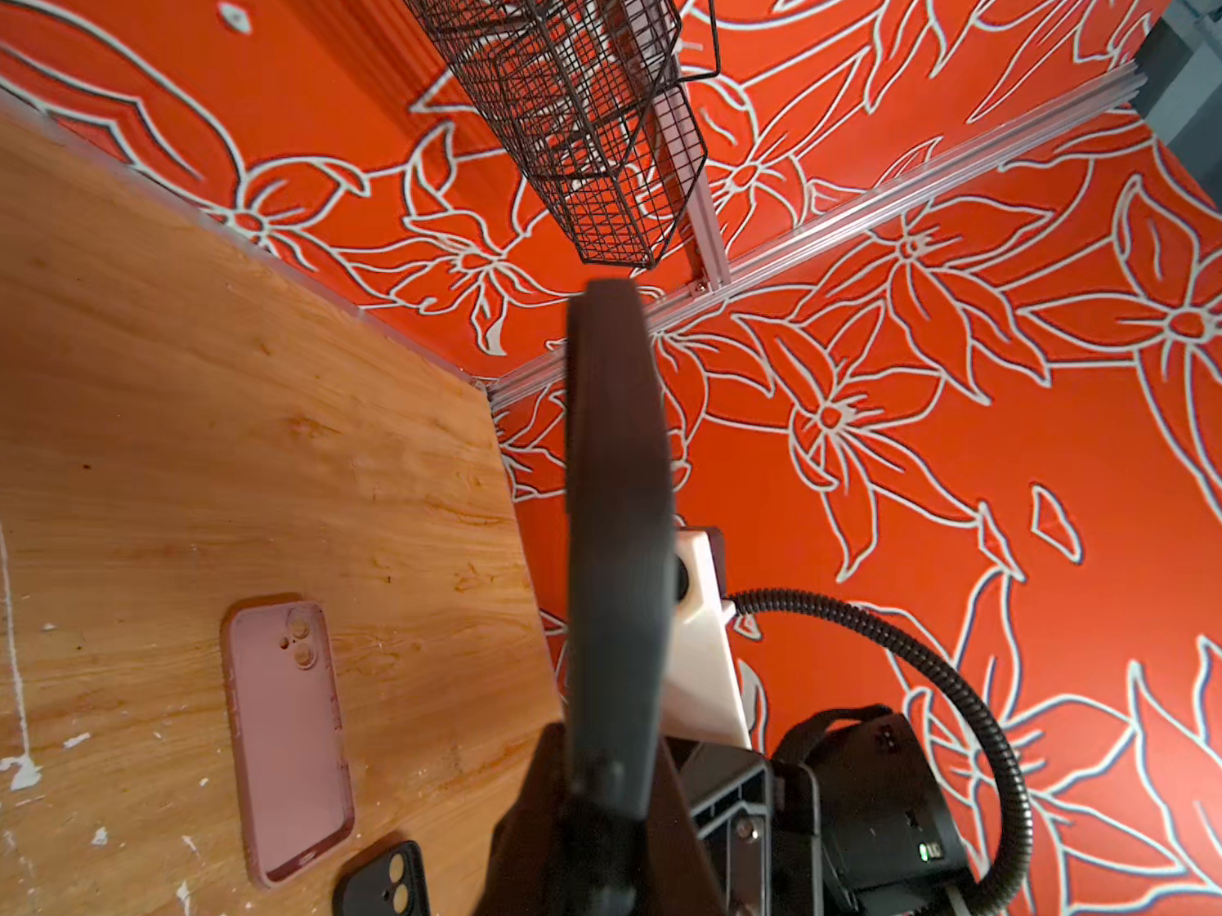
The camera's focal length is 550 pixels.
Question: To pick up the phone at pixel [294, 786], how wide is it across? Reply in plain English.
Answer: I'd put it at 72 mm.

